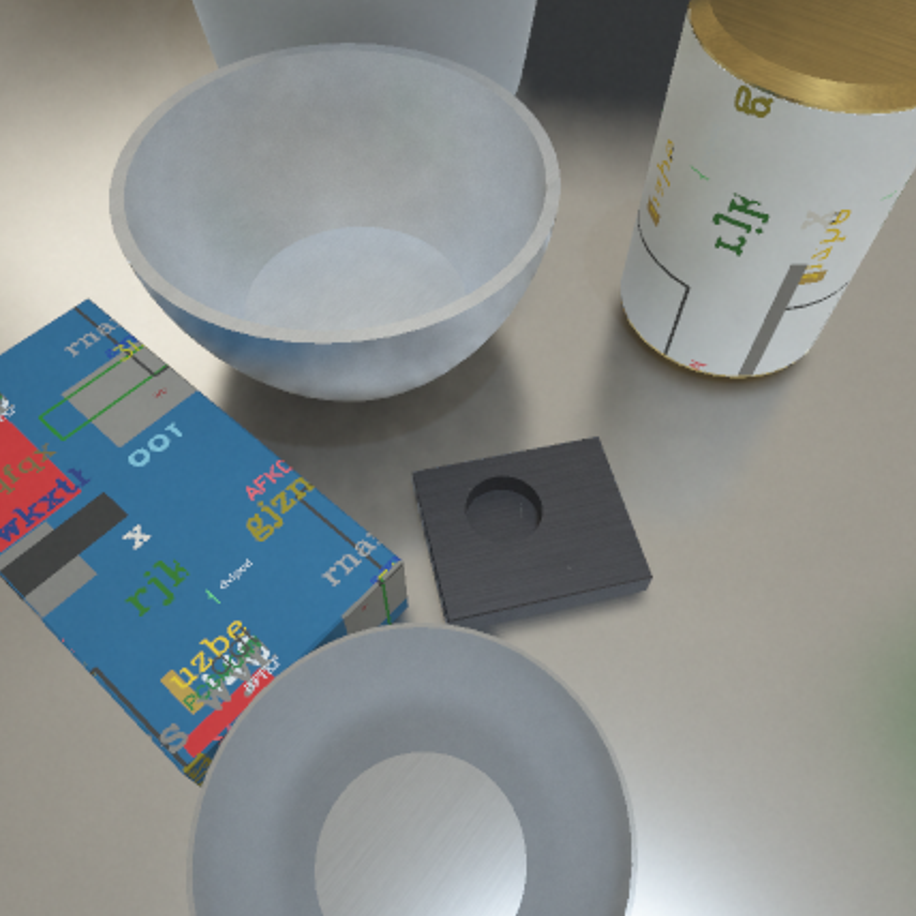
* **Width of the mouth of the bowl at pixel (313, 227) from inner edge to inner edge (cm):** 12.4
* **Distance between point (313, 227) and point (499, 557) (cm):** 15.2
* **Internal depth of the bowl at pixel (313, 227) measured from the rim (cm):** 5.5
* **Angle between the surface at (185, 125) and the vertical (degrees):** 7
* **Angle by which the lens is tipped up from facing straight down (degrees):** 33
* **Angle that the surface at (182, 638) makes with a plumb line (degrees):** 90
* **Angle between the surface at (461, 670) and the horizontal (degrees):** 74
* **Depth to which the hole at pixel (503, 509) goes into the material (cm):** 0.8
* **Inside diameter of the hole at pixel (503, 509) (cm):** 2.4
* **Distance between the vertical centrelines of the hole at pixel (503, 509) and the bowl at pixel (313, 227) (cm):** 9.8
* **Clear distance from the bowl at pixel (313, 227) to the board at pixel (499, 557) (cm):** 2.5
